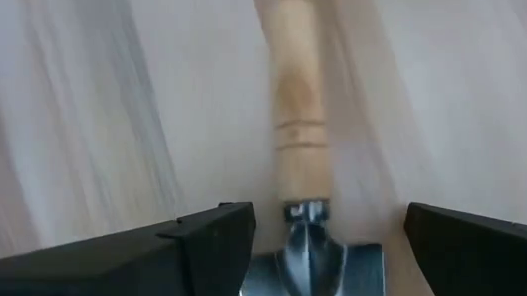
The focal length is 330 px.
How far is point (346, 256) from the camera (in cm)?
10.0
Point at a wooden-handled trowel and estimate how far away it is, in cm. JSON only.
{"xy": [312, 295], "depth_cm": 9.8}
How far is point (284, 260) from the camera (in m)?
0.100
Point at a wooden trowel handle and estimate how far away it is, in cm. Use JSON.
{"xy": [305, 176], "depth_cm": 10.2}
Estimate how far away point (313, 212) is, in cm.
10.0
